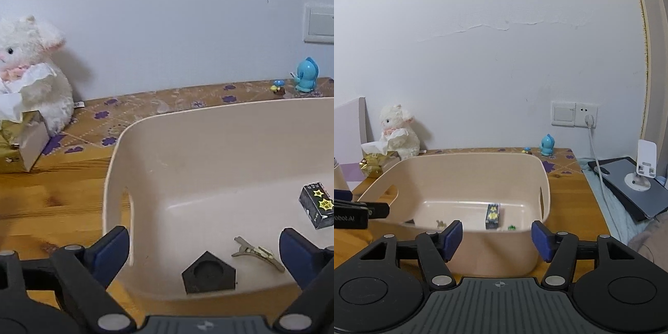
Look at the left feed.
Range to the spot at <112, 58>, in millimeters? 600 mm.
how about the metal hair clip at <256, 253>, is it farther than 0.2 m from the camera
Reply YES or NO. YES.
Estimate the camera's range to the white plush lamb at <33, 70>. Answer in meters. 0.484 m.
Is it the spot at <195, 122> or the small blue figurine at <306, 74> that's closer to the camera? The spot at <195, 122>.
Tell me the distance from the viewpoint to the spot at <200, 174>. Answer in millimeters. 349 mm.
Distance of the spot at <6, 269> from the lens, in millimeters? 87 mm.
